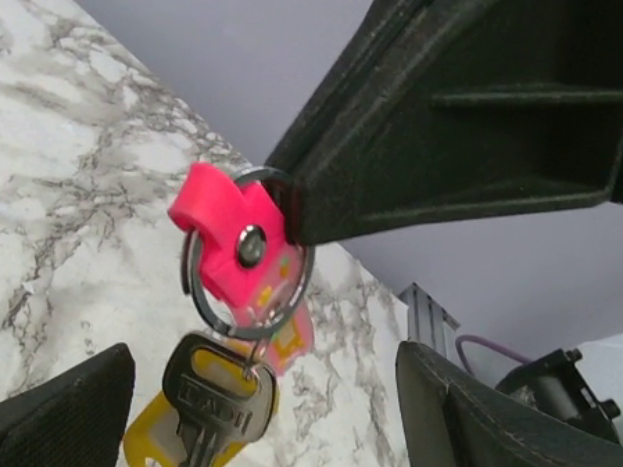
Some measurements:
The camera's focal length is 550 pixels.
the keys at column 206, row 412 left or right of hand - Left.
